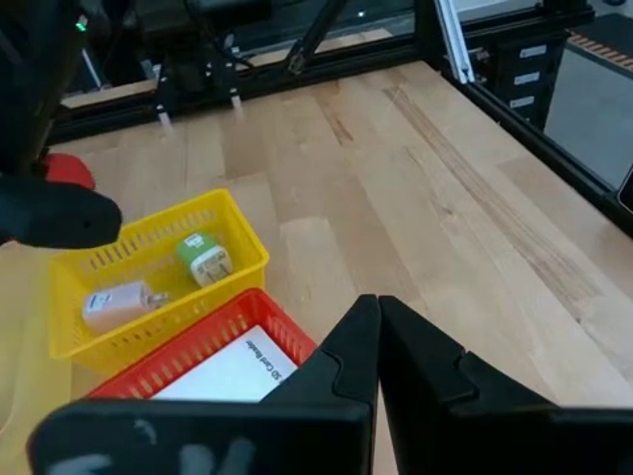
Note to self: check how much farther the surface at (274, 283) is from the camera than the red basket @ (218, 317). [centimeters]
8.5 cm

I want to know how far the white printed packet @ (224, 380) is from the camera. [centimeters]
26.7 cm

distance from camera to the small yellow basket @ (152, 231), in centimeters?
36.8 cm

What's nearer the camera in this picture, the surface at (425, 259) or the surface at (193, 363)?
the surface at (193, 363)

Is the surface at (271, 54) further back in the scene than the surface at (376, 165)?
yes

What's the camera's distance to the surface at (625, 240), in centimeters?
34.4 cm

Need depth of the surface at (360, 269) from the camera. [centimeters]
36.0 cm

